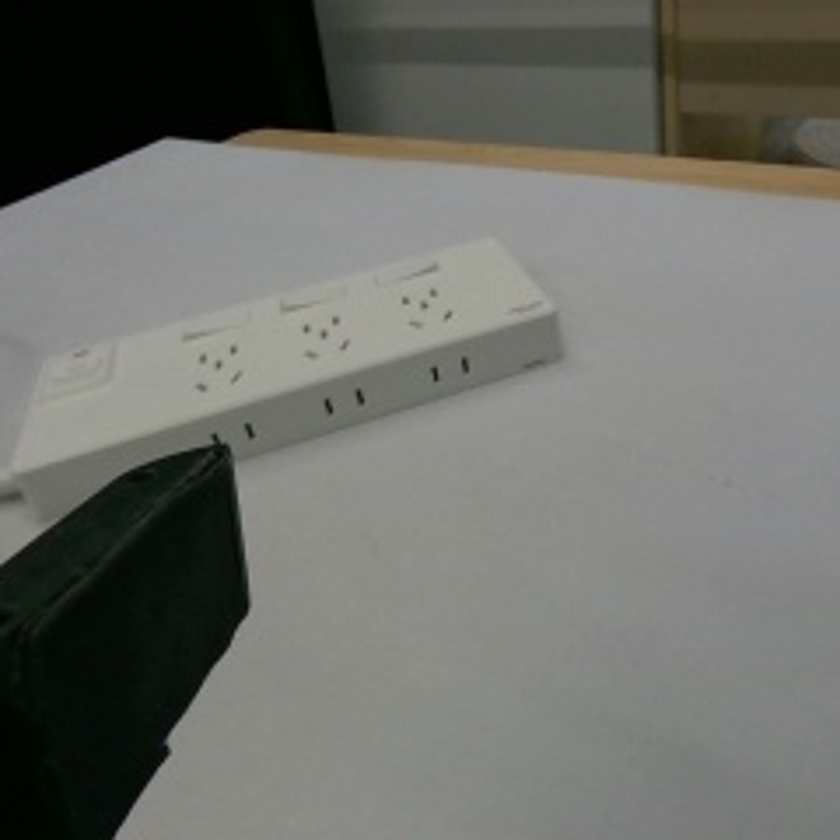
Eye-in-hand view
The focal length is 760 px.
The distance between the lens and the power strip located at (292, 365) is 30 centimetres.
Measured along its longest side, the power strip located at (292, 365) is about 21 centimetres.
